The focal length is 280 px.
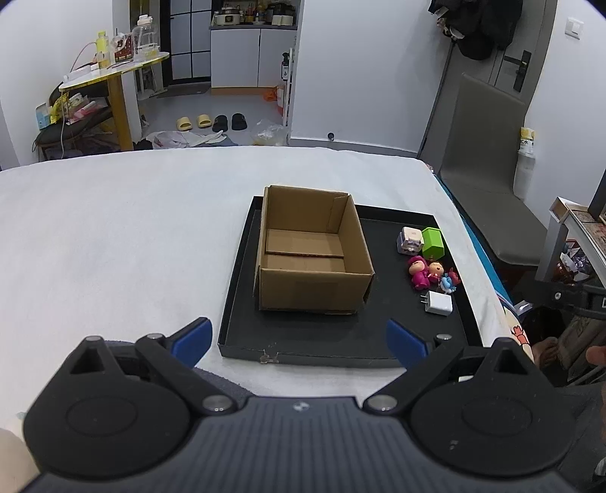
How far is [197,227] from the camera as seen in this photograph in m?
0.518

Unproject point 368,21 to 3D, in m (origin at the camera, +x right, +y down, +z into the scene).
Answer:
(0.355, -1.212, 1.073)

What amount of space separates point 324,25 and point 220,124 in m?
0.949

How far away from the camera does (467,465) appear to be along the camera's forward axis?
0.035 m

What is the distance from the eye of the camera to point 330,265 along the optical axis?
47.5cm

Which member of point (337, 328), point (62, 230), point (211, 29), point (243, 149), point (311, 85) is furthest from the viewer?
point (211, 29)

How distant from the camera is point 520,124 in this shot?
0.742 meters

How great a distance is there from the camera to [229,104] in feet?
6.802

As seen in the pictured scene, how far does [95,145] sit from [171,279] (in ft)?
4.477

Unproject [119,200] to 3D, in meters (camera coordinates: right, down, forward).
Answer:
(-0.421, -0.125, 0.556)

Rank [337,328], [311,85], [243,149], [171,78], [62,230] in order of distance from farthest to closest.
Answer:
[171,78] → [311,85] → [243,149] → [62,230] → [337,328]

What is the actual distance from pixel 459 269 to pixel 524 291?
1.898 feet

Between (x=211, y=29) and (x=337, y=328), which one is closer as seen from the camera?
(x=337, y=328)

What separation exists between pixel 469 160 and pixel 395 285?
0.670 m

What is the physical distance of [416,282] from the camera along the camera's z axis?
0.462 m

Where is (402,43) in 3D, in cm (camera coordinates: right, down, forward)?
(55.5, -115.2, 115.2)

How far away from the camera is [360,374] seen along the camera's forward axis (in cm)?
35.6

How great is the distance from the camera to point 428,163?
1.565 m

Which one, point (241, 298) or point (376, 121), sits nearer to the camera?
point (241, 298)

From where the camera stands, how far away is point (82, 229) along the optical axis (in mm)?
486

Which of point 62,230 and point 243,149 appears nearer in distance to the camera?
point 62,230

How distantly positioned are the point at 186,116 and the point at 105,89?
2.747 feet

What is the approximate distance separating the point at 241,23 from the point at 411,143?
1849 millimetres
